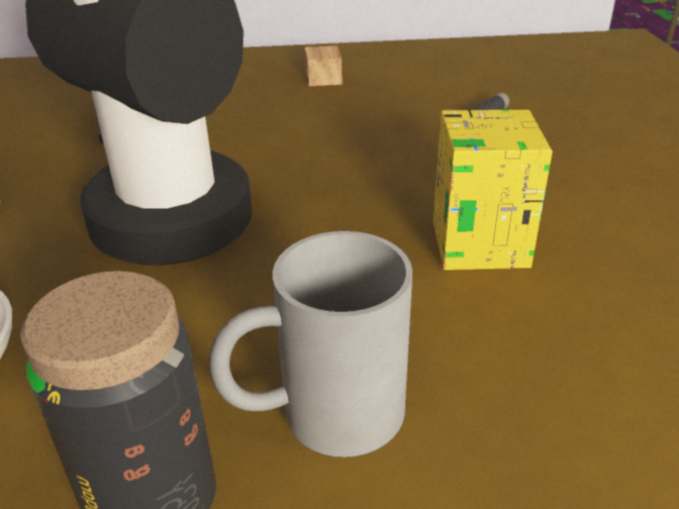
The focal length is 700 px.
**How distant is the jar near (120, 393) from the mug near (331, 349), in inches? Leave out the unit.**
3.9

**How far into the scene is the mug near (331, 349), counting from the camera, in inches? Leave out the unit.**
13.0

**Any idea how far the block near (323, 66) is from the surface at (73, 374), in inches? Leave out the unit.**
22.6

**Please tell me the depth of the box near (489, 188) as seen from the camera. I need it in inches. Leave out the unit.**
18.4

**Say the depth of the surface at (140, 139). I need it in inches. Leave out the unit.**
19.1

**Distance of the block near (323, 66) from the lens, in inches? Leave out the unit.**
30.5

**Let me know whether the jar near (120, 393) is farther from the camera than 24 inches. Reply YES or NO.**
NO

